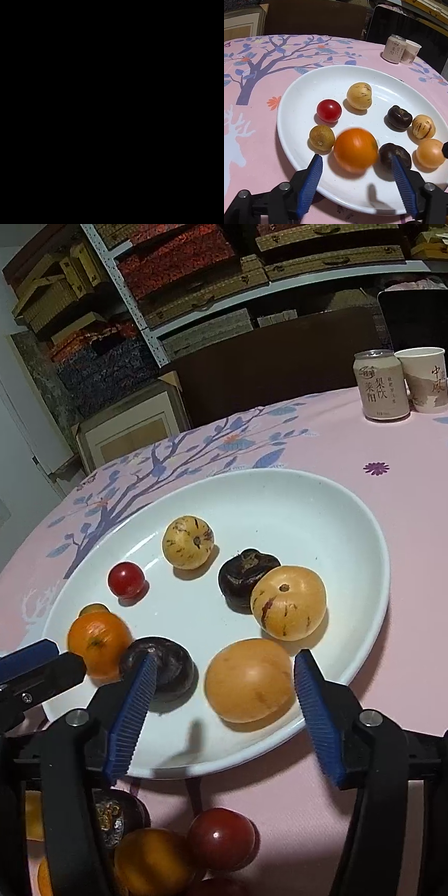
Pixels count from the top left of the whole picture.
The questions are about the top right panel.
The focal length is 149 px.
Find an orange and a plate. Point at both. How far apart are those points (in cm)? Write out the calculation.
Orange: at (355, 149), depth ≈ 13.2 cm
Plate: at (301, 97), depth ≈ 19.6 cm
Gap in the image plane ≈ 9.6 cm
Depth gap = 19.6 − 13.2 = 6.4 cm
Distance = √(gap in the image plane² + depth gap²) = √(9.6² + 6.4²) = 11.5 cm
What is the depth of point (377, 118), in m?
0.23
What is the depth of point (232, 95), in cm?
18.1
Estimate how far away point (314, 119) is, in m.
0.19
